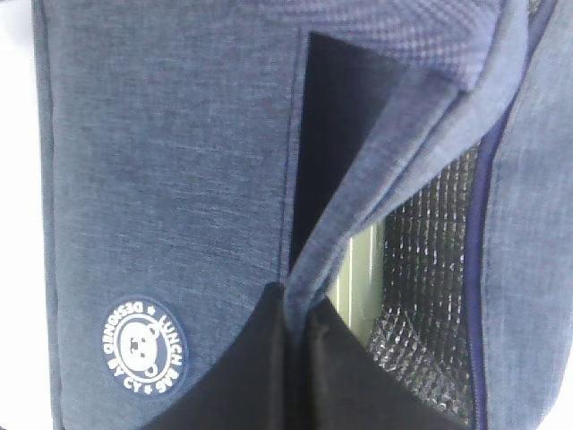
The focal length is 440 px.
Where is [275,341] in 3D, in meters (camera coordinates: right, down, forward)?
(-0.002, 0.028, 0.087)

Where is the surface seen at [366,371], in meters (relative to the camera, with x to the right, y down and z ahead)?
(0.014, 0.030, 0.077)

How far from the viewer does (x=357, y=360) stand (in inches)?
3.18

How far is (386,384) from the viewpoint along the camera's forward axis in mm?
73

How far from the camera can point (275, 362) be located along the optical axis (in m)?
0.08

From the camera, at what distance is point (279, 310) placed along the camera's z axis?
3.95 inches

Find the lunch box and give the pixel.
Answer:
[359,277]

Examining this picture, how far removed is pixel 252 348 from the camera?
8.5cm

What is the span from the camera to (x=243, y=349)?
8.5 cm

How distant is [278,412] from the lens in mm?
65

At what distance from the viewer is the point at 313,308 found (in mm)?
100
